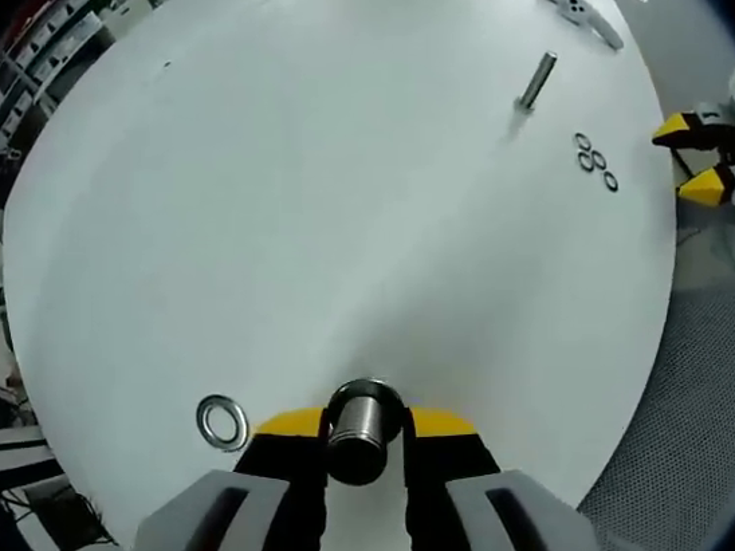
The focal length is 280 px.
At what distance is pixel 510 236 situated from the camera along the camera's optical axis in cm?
15.3

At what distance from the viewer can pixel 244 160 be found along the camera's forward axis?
17.1 cm

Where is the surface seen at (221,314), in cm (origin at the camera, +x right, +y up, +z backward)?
(-8.5, -2.2, -14.9)

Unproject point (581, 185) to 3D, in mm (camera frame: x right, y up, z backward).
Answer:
(160, 68, -160)

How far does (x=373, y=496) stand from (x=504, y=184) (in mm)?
205

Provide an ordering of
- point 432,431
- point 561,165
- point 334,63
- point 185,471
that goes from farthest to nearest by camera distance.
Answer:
point 334,63 > point 561,165 > point 185,471 > point 432,431

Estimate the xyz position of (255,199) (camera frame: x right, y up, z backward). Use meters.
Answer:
(-0.070, 0.048, -0.164)

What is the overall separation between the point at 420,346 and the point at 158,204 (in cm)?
20.8

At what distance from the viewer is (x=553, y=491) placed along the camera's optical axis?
4.57 inches

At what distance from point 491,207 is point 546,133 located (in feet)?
0.320

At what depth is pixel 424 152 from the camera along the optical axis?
167 mm

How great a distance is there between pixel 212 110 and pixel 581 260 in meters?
0.304

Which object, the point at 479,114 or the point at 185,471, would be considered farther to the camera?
the point at 479,114

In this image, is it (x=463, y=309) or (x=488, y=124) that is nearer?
(x=463, y=309)

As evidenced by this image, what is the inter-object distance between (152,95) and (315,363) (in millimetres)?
340

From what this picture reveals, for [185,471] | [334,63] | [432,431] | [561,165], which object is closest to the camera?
[432,431]

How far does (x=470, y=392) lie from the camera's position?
0.136 metres

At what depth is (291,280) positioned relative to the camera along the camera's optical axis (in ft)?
0.499

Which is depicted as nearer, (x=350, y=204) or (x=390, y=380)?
(x=390, y=380)

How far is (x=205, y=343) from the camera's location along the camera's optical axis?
14.6 centimetres

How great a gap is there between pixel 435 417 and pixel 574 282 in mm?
130

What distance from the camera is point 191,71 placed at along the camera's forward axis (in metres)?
0.205

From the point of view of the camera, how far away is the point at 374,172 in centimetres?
16.4
